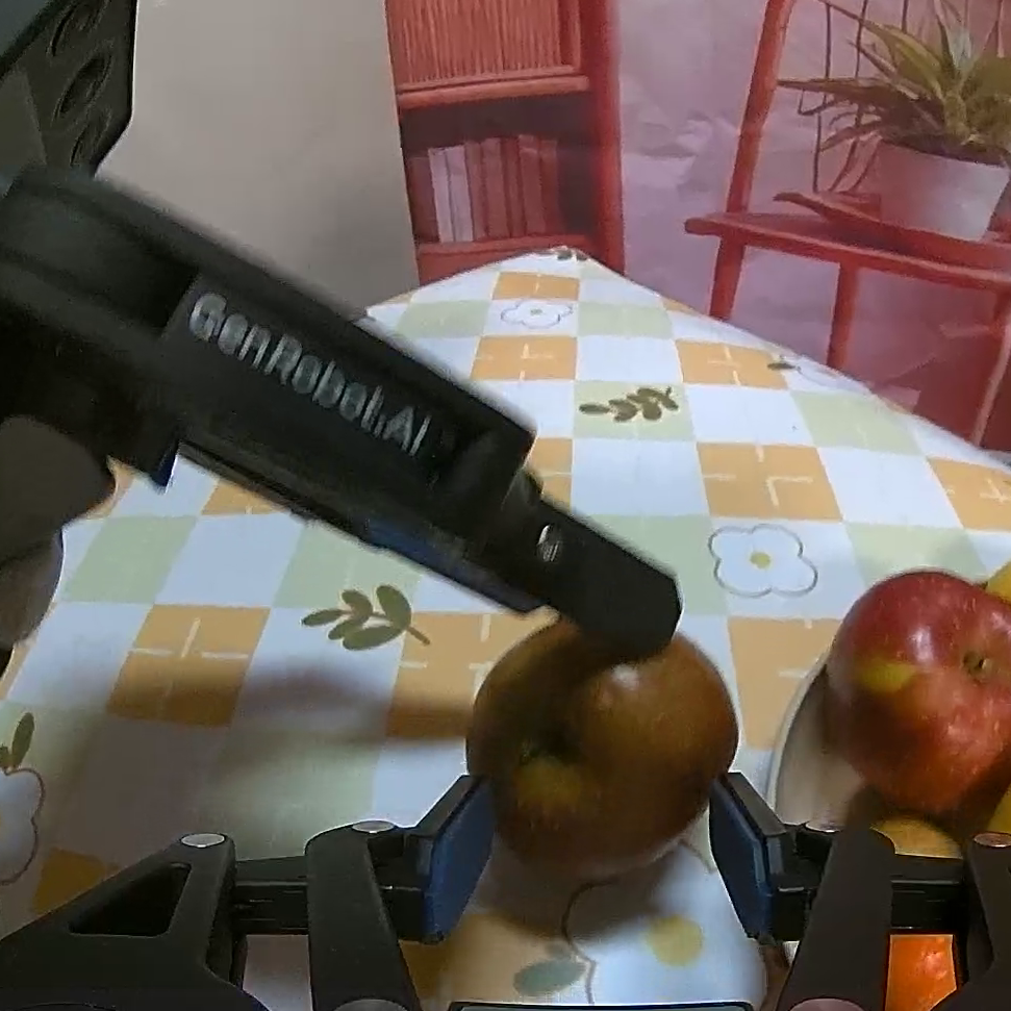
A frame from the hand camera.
[request] If a person carried the brown russet fruit at (606, 747) to the white plate at (793, 747), would they be moving it farther from the camera or closer to the camera?
[reply] farther
[request] Would a person carrying the brown russet fruit at (606, 747) over to the white plate at (793, 747) have to move it toward the right or the left side of the photo?
[reply] right
[request] Suppose the fingers open to 10 cm. Is the brown russet fruit at (606, 747) too wide to slip between them?
[reply] no
